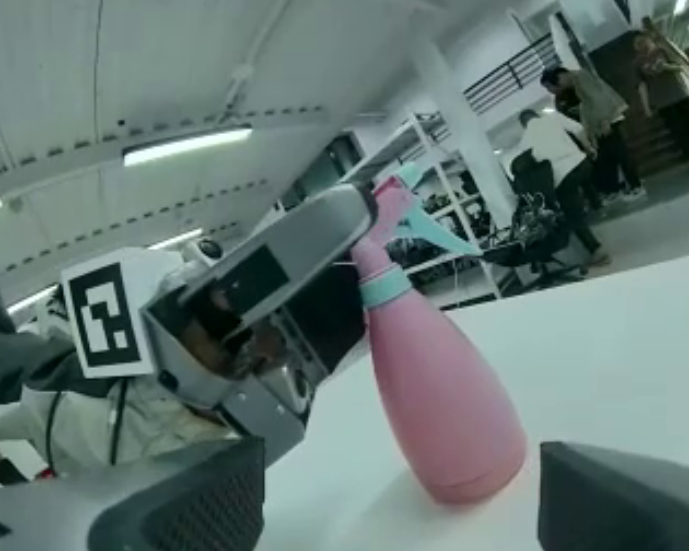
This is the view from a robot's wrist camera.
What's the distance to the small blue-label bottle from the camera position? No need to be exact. This photo doesn't show any small blue-label bottle.
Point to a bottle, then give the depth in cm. (445, 392), 19 cm
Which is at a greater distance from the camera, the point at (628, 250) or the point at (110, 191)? The point at (110, 191), by depth.
